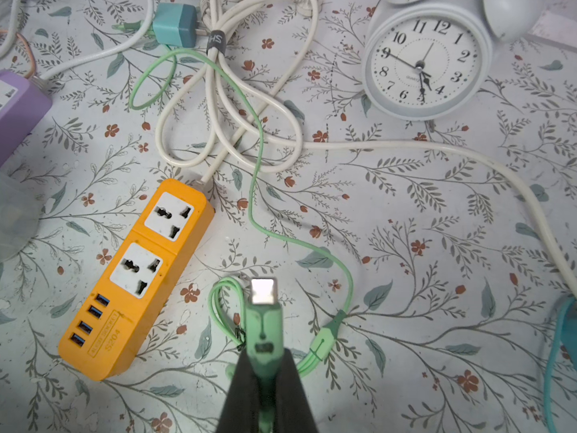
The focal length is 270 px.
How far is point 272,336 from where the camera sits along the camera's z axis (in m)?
0.081

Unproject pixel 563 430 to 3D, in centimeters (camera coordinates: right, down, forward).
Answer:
(21.2, 15.6, 23.1)

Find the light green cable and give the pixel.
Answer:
[255,177]

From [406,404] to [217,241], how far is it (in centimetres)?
20.6

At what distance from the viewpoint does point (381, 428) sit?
0.222m

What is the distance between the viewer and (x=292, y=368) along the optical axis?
0.083 meters

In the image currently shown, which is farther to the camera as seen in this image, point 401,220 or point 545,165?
point 545,165

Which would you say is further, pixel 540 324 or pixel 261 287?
pixel 540 324

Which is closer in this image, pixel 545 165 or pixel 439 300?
pixel 439 300

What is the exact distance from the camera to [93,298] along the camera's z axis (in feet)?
0.681

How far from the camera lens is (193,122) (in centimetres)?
29.7

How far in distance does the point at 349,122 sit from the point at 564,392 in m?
0.286

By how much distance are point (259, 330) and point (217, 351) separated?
0.582 ft

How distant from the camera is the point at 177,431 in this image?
211mm

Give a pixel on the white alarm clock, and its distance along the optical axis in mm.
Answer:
(425,64), 252 mm

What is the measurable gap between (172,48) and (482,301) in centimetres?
42.8

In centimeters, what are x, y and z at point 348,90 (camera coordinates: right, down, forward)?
(6.9, -13.9, 32.1)

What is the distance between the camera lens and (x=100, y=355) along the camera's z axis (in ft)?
0.643

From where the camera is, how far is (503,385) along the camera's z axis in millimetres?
237

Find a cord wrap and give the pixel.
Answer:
(216, 39)
